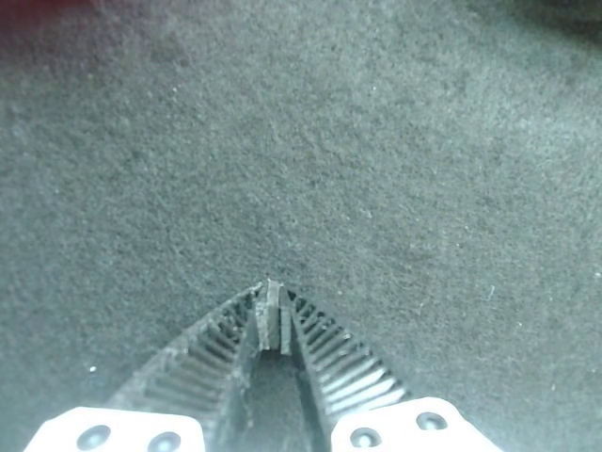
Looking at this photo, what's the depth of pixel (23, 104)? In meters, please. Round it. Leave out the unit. 0.13
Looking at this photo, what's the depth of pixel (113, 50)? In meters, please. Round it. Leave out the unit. 0.13
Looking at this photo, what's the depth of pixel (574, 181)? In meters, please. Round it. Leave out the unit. 0.14
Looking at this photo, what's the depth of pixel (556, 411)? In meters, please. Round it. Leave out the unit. 0.14
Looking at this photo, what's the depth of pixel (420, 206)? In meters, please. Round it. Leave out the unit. 0.13
